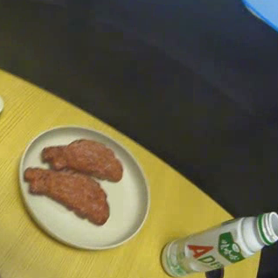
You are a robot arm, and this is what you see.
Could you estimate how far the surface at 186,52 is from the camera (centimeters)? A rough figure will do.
~45cm
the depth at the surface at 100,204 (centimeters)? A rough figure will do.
~38cm
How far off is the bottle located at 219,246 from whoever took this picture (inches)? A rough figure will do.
~12in
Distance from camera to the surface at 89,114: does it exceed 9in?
yes
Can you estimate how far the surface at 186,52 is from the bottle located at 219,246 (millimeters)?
~325mm
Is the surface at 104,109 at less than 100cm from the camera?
yes
